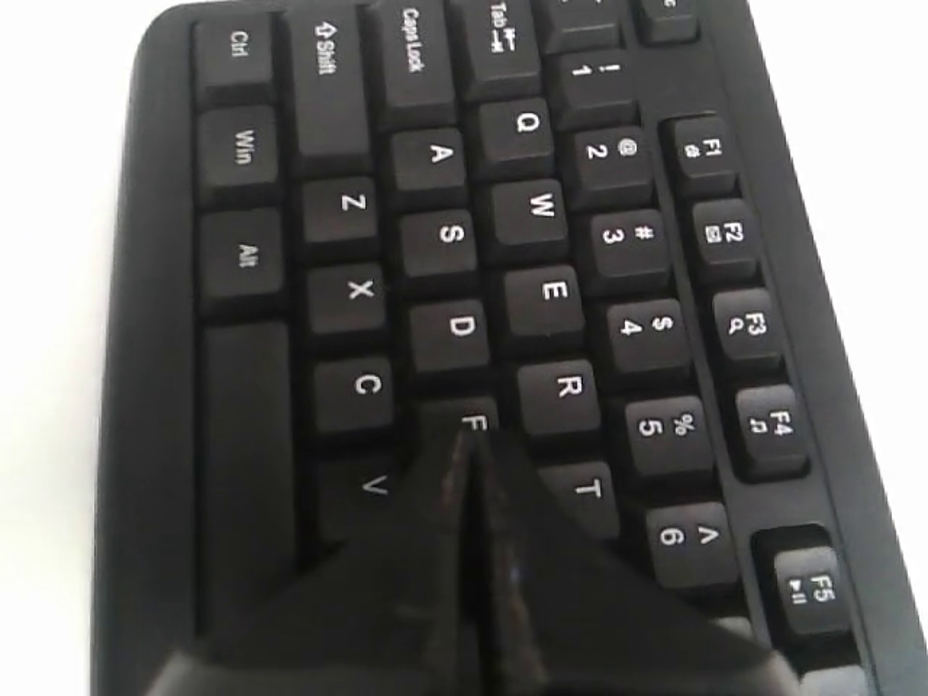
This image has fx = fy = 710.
the keyboard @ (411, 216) left-right relation to gripper - Left
the keyboard vertical offset from gripper line, gripper frame - 4.2 centimeters up
viewer distance to the keyboard - 14.5 centimeters
